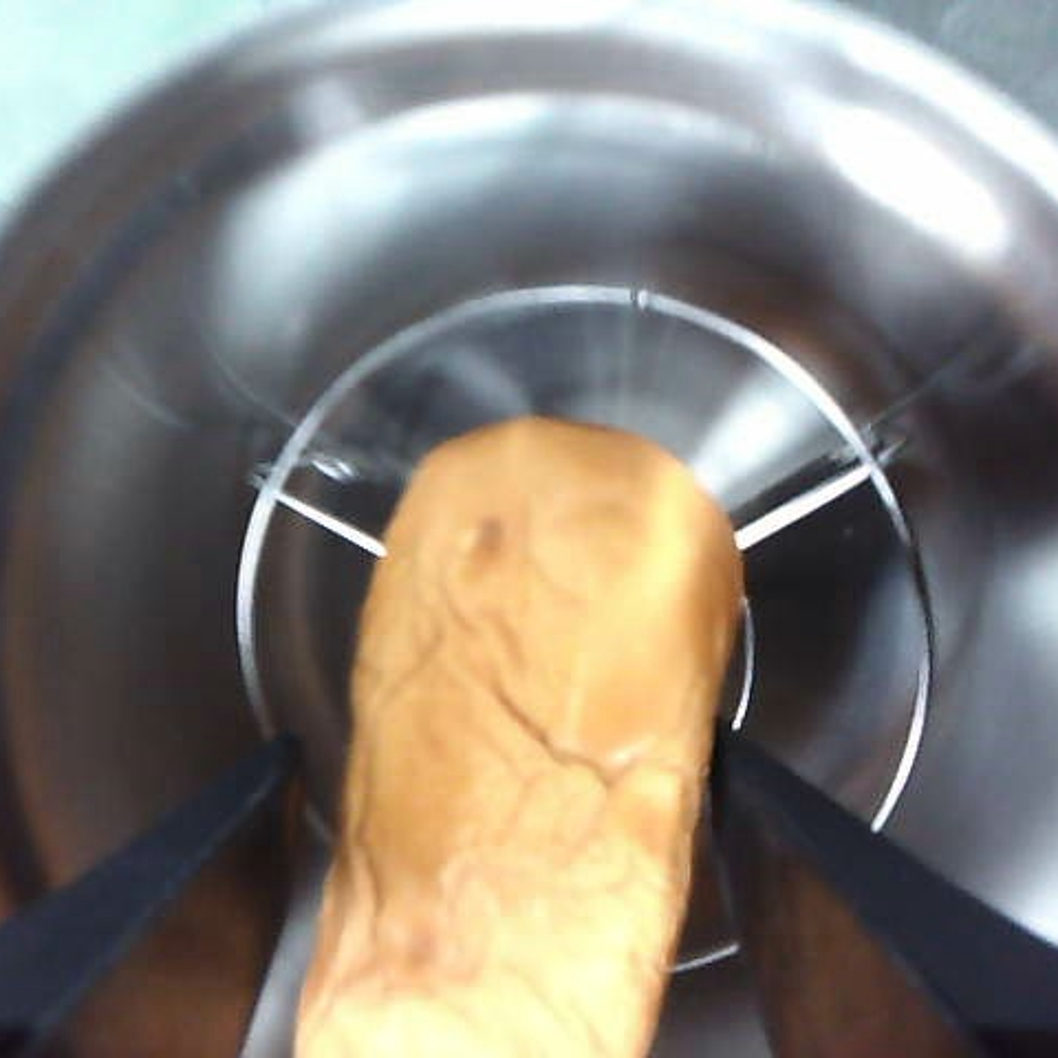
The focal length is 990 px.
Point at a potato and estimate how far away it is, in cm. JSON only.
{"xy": [527, 730], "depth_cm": 10.6}
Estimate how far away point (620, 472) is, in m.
0.114
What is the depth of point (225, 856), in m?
0.095
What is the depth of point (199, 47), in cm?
13.0
